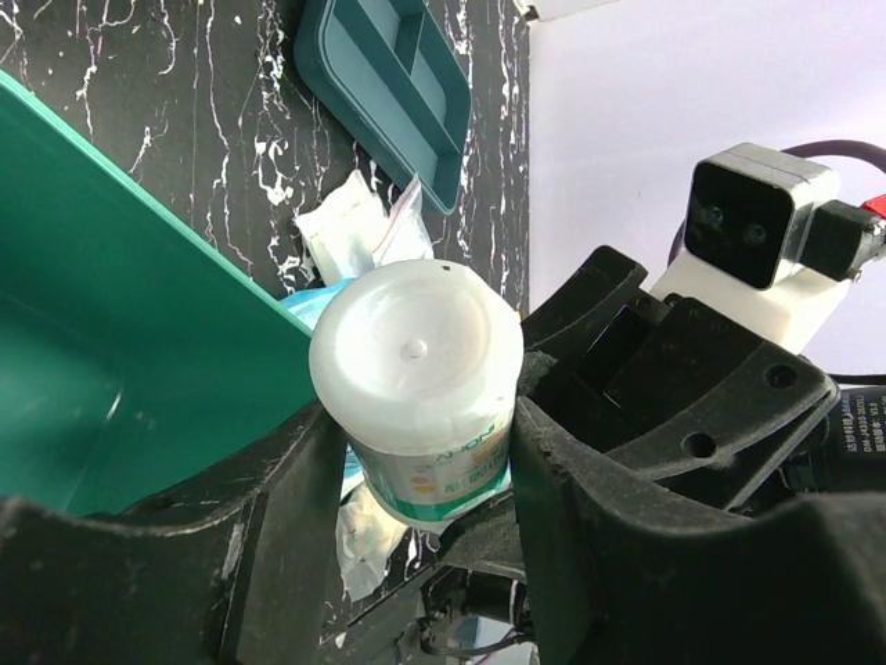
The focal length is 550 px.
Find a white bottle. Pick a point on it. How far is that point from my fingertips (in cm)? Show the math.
Where the fingertips would meet: pixel (426, 405), depth ≈ 14.9 cm
White bottle: pixel (417, 347), depth ≈ 10.9 cm
Ahead = object depth - fingertip depth = 10.9 - 14.9 = -4.0 cm
Right of the fingertips ≈ -0.1 cm
Down from the fingertips ≈ -1.7 cm
Distance = √(ahead² + right² + down²) = √((-4.0)² + (-0.1)² + (-1.7)²) = 4.3 cm
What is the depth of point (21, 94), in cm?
11.3
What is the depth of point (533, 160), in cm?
83.6
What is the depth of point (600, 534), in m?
0.064
